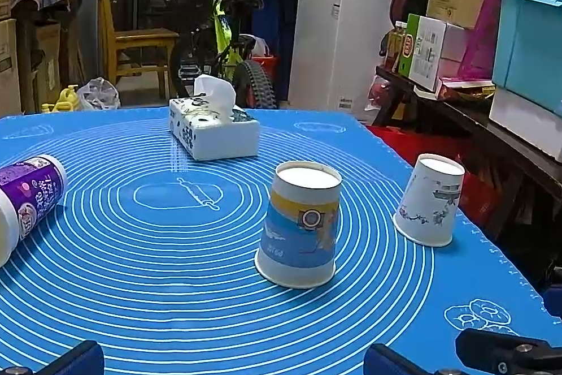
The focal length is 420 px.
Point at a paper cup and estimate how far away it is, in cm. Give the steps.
Position in the image: (296, 252)
Edges: (293, 287), (302, 161)
Span in pixels = sqrt((302 - 293)^2 + (287 - 161)^2) = 126 px
Physical span: about 9.7 cm
Distance = focal length * physical span / span in pixels = 420 * 9.7 / 126 = 32.3 cm
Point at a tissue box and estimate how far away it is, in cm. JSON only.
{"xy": [208, 137], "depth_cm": 50.3}
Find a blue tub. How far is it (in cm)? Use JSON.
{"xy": [544, 20], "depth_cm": 57.4}
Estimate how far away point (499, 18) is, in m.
0.749
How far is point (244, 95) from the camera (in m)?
1.010
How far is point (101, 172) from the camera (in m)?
0.478
